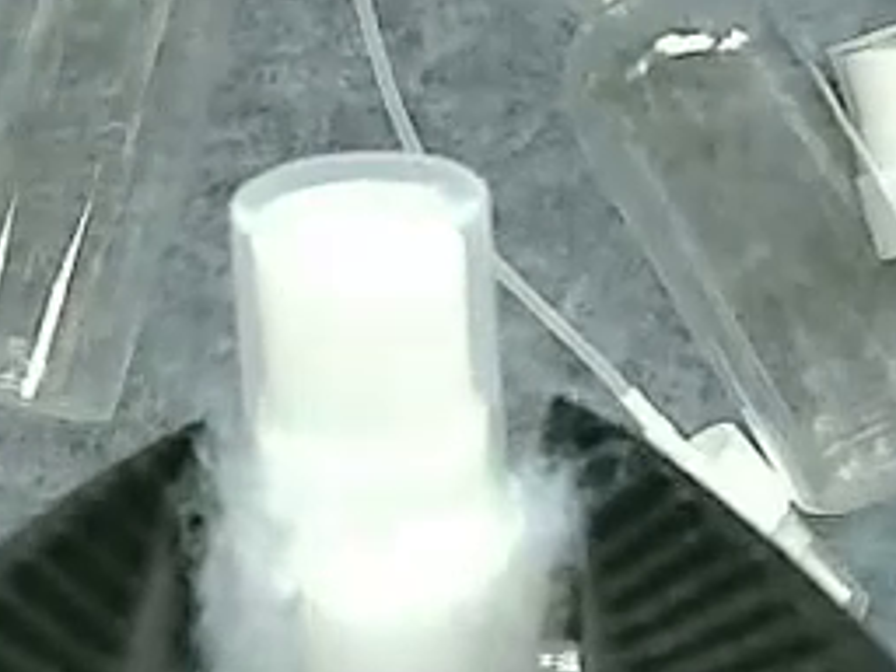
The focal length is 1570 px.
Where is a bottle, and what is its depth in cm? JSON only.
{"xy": [40, 232], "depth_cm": 29.4}
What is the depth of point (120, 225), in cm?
29.4
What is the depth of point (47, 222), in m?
0.294
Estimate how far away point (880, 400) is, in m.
0.299
